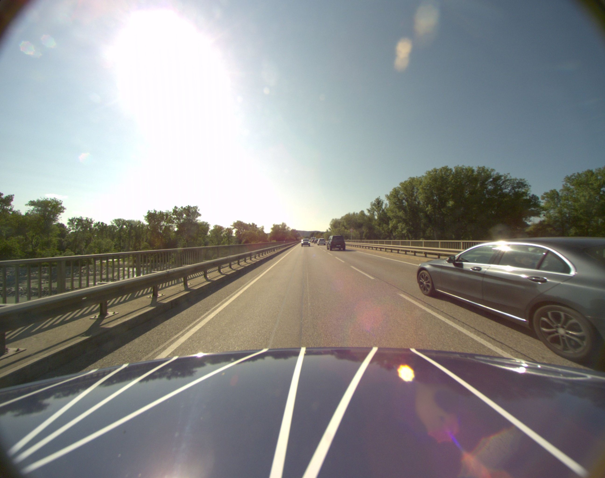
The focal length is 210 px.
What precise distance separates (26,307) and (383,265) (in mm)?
12232

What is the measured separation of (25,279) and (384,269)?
433 inches

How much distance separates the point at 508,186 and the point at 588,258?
10211 cm

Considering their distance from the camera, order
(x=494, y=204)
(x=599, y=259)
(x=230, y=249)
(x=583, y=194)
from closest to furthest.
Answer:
1. (x=599, y=259)
2. (x=230, y=249)
3. (x=494, y=204)
4. (x=583, y=194)

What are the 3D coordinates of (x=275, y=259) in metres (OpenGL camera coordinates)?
(-2.37, -1.52, -17.89)

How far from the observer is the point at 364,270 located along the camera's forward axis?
10.5 meters

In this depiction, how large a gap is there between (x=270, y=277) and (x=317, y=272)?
227cm

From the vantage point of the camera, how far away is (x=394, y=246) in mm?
17098

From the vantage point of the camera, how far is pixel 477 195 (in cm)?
7183

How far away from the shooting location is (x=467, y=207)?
240 feet

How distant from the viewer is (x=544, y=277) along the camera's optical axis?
3.08 m

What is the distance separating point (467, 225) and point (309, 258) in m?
83.5

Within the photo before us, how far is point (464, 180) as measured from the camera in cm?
7472

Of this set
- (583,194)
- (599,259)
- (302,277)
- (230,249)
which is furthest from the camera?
(583,194)

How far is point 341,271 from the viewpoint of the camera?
10.2 metres

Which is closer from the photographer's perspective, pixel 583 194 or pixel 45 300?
pixel 45 300

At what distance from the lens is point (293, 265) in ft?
45.4

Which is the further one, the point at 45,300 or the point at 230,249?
the point at 230,249

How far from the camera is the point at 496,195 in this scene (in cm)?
7233

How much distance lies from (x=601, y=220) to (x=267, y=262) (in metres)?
129

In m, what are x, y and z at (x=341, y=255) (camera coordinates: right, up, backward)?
(3.38, -1.28, -18.80)

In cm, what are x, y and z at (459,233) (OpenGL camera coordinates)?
(5786, 295, -7883)

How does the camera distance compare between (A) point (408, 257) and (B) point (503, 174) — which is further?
(B) point (503, 174)
